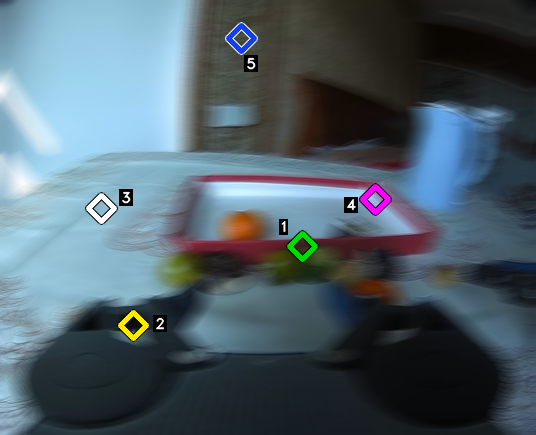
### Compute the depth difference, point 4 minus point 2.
13.6 in

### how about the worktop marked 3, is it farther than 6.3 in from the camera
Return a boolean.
true

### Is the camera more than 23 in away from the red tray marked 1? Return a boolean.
false

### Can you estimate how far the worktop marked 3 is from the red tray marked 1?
12.6 in

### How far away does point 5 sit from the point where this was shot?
34.0 in

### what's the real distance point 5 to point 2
45.0 in

